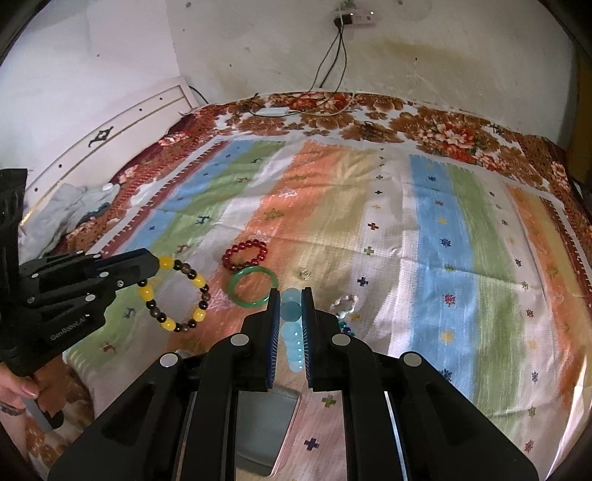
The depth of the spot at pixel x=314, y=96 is 87.1 cm.
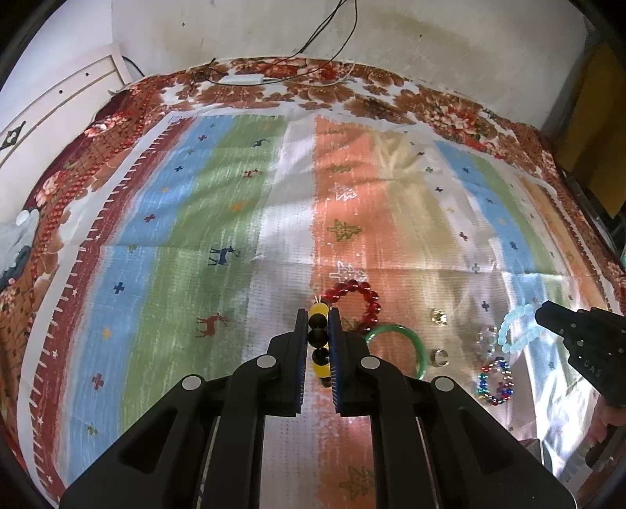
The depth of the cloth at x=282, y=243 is 27.9 cm.
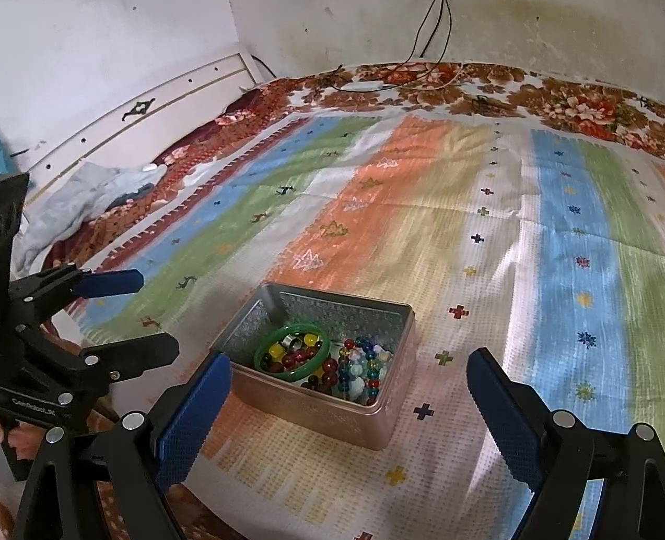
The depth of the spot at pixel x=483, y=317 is 28.4 cm.
